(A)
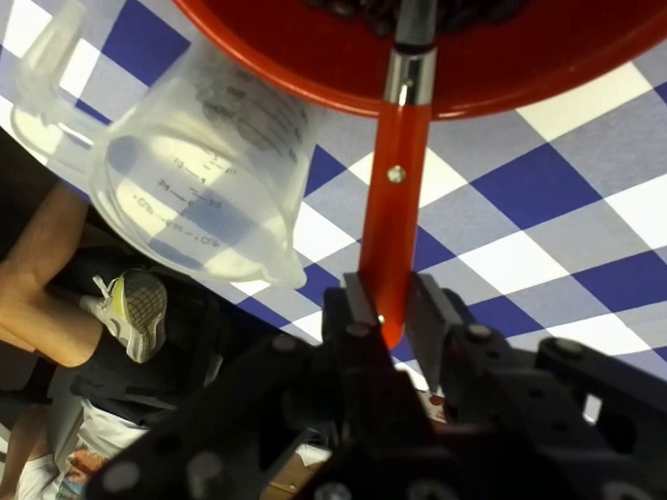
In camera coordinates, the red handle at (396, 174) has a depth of 15 centimeters.
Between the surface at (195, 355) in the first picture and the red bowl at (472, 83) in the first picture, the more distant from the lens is the surface at (195, 355) in the first picture.
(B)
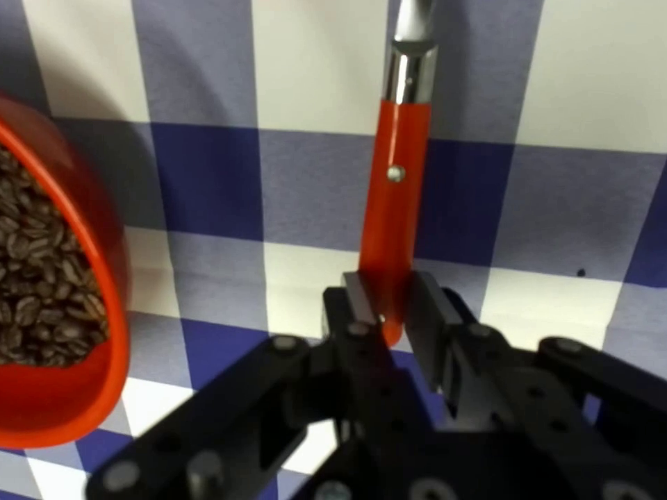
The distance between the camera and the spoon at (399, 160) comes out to 15 centimeters.
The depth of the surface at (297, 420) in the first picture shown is 12 centimeters.
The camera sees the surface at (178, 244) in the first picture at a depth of 21 centimeters.
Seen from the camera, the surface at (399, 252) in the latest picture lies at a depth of 16 centimeters.
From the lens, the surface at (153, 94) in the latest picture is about 17 centimeters away.
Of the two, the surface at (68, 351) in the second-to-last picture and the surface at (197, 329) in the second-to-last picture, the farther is the surface at (197, 329) in the second-to-last picture.
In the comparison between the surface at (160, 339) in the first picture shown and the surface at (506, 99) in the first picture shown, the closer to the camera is the surface at (506, 99) in the first picture shown.
